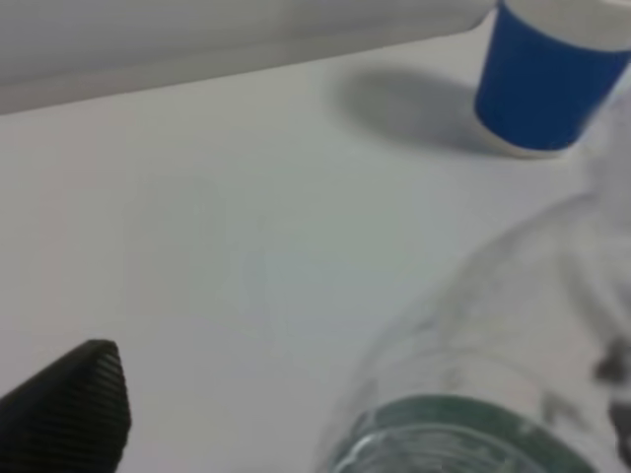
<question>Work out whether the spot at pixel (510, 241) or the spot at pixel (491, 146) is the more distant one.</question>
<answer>the spot at pixel (491, 146)</answer>
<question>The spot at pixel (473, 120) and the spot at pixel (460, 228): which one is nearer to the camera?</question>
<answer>the spot at pixel (460, 228)</answer>
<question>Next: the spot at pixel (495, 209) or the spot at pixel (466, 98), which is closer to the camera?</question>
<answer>the spot at pixel (495, 209)</answer>
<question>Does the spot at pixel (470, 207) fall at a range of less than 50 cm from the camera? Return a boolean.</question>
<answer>true</answer>
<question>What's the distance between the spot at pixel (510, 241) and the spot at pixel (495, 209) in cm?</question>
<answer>2.6 cm</answer>
